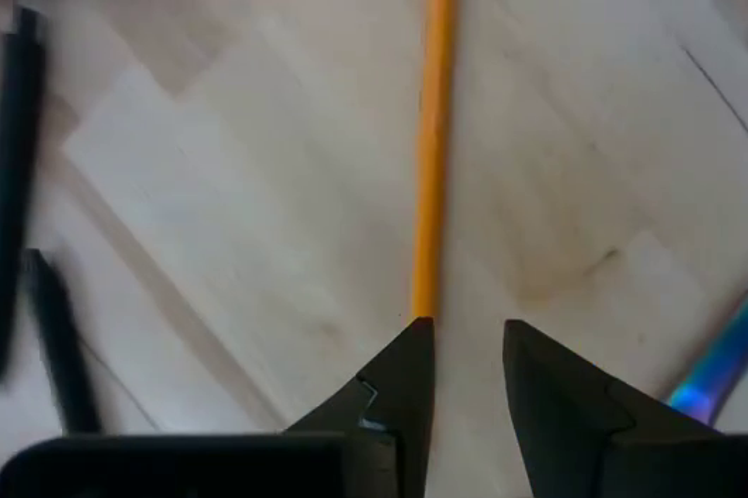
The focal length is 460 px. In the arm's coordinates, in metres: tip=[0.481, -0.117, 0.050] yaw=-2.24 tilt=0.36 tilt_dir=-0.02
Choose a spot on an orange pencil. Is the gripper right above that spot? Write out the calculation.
Orange pencil: pixel (433, 157)
Where the gripper would land: (484, 312)
Offset right in the image ≈ -0.014 m
Offset up in the image ≈ 0.047 m
Image right, in the arm's axes = (cos(yaw), sin(yaw)) = (cos(-2.24), sin(-2.24)) = (-0.620, -0.784)
Image up, in the arm's axes = (-sin(yaw), cos(yaw)) = (0.784, -0.620)
Move = offset right × image right + offset up × image up = -0.014 × (-0.620, -0.784) + 0.047 × (0.784, -0.620) = (0.046, -0.018) m
New position = tip + move = (0.481, -0.117) + (0.046, -0.018) = (0.527, -0.135) m
Distance to move = √(0.046² + (-0.018)²) = 0.049 m
Lined up (within 0.02 m)? 0.049 ≥ 0.02, so no
